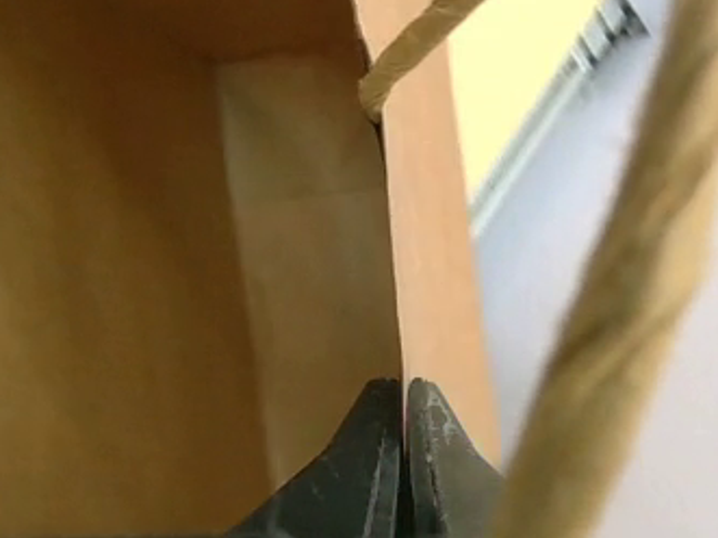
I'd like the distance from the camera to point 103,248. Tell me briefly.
Roughly 25.1cm from the viewpoint.
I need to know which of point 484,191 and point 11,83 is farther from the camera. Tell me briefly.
I think point 484,191.
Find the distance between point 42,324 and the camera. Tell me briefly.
I'd estimate 23.4cm.
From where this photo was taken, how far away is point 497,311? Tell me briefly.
Somewhere near 56.5cm.
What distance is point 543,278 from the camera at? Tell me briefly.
56.2cm from the camera.
